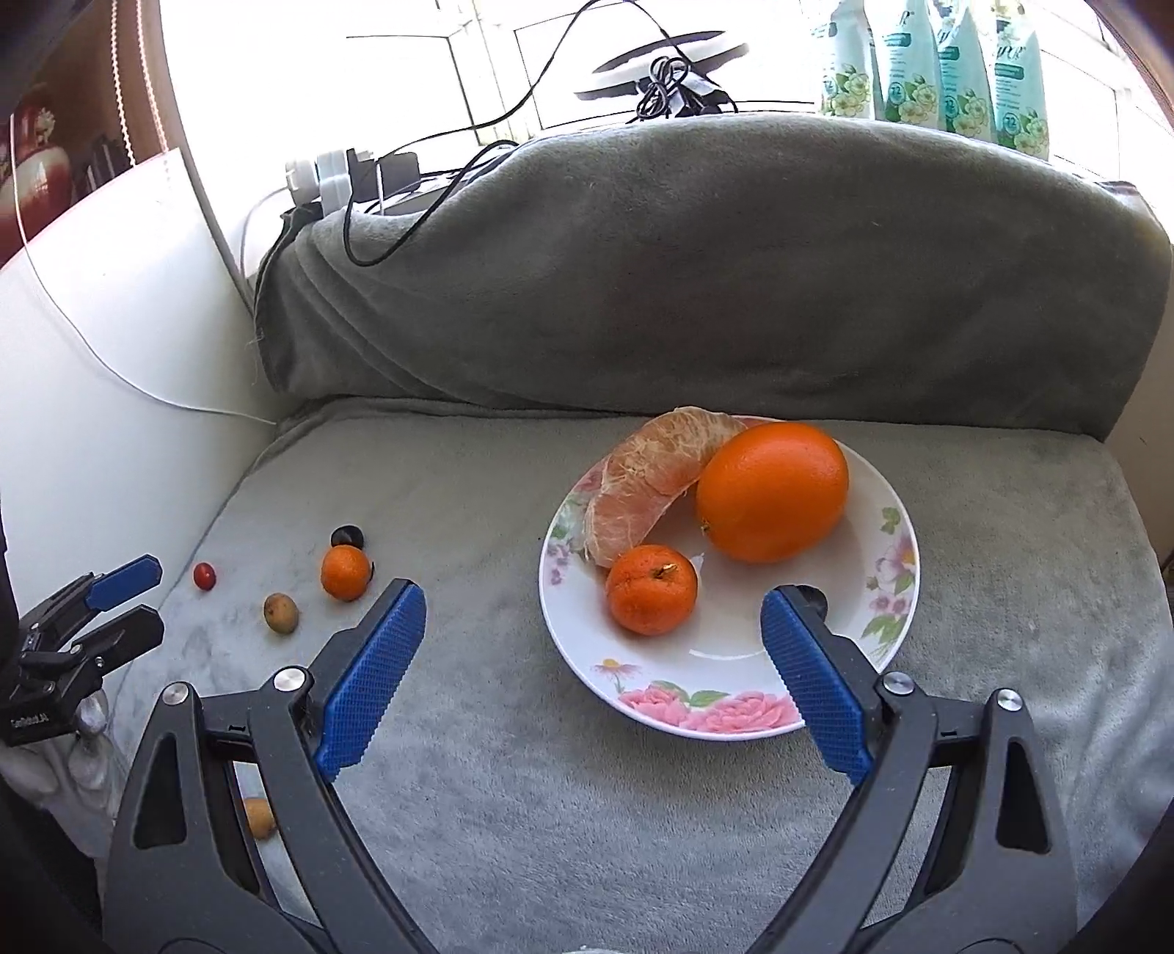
1. Out of the peeled segment and the small mandarin, which is closer in?
The small mandarin
2. What would you say the width of the small mandarin is (m)?
0.041 meters
3. How far is the small mandarin at column 652, row 589 away from the plate at column 899, row 529 (m)?
0.122 meters
4. depth from camera for the plate
Report lengths in m.
0.176 meters
